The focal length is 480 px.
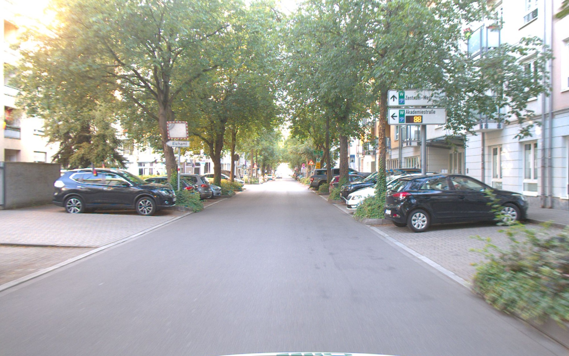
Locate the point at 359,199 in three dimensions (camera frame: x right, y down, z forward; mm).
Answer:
(2831, 935, 19118)

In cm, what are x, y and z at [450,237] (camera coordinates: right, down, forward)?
(395, 145, 1177)

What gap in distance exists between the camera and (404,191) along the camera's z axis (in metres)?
13.2

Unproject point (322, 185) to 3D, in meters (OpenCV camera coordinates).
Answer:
(2.68, 0.79, 37.99)

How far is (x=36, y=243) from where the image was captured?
1082 cm

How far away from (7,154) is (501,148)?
32.6 meters

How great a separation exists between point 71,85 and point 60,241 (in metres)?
6.62

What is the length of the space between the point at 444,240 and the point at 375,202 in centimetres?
552

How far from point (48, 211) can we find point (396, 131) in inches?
1156

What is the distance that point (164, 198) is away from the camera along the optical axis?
1842 centimetres

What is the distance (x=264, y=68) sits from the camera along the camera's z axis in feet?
70.3

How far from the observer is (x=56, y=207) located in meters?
21.2

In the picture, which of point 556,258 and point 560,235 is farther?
point 560,235

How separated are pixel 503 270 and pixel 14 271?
25.2 ft

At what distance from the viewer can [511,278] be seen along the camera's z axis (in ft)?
19.4

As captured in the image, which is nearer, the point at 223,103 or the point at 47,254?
the point at 47,254

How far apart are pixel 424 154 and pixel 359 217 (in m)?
16.7

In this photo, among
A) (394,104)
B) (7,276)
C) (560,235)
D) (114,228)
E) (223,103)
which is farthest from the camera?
(223,103)

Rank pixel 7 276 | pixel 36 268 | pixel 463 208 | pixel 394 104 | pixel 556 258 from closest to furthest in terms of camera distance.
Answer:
pixel 556 258 → pixel 7 276 → pixel 36 268 → pixel 463 208 → pixel 394 104

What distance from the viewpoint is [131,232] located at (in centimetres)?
1335

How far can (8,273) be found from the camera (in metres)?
7.90

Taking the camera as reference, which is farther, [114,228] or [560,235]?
[114,228]

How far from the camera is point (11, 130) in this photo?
33177mm
